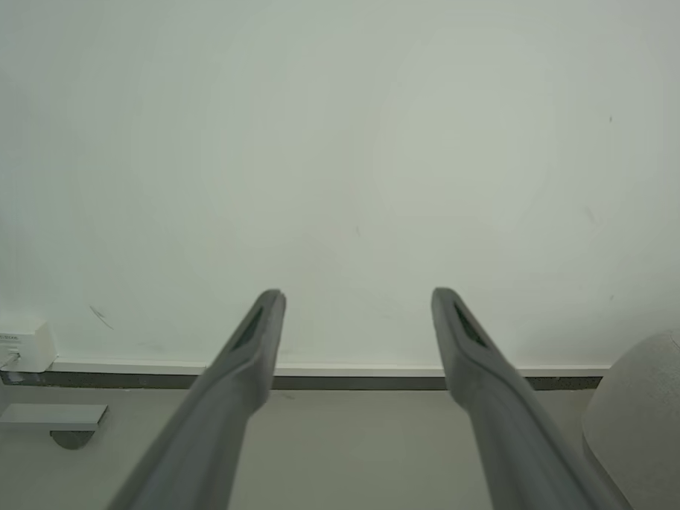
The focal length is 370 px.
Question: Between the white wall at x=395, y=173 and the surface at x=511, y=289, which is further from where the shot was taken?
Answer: I think the surface at x=511, y=289.

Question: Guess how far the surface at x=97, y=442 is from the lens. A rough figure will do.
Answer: About 62 cm.

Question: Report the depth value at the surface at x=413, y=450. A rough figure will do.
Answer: Looks like 65 cm.

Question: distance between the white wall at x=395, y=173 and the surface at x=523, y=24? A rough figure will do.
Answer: 28 cm

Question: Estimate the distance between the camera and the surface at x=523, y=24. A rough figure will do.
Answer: That's 52 cm.

